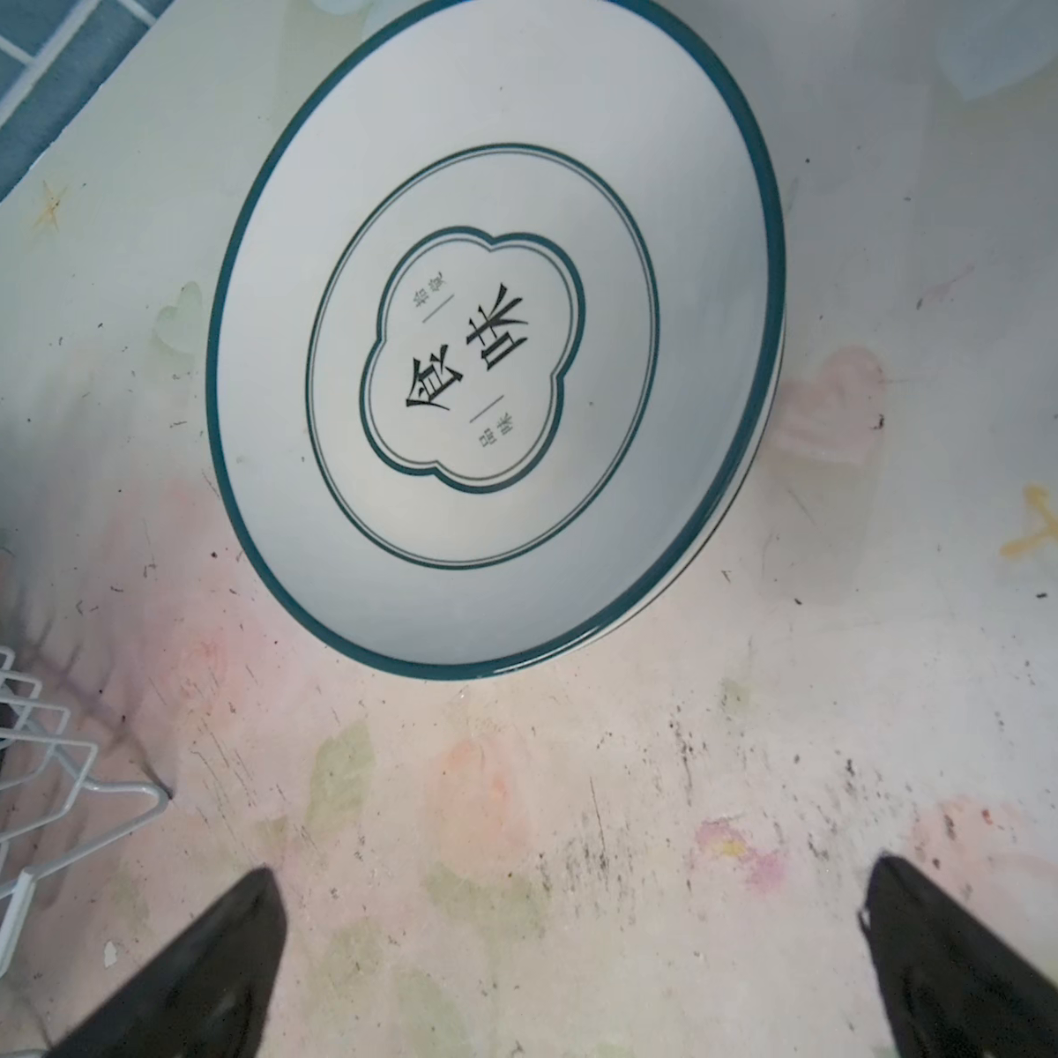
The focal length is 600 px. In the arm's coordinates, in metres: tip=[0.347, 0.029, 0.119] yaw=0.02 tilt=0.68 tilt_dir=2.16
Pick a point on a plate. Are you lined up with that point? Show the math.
Plate: at (497, 332)
Where the gripper would land if it went straight down: (693, 752)
Offset right in the image ≈ -0.057 m
Offset up in the image ≈ 0.129 m
Image right, in the arm's axes = (cos(yaw), sin(yaw)) = (cos(0.02), sin(0.02)) = (1.000, 0.020)
Image up, in the arm's axes = (-sin(yaw), cos(yaw)) = (-0.020, 1.000)
Move = offset right × image right + offset up × image up = -0.057 × (1.000, 0.020) + 0.129 × (-0.020, 1.000) = (-0.060, 0.128) m
Goal = tip + move = (0.347, 0.029) + (-0.060, 0.128) = (0.287, 0.157) m
Distance to move = √((-0.060)² + 0.128²) = 0.141 m
Lined up (within 0.02 m)? 0.141 ≥ 0.02, so no
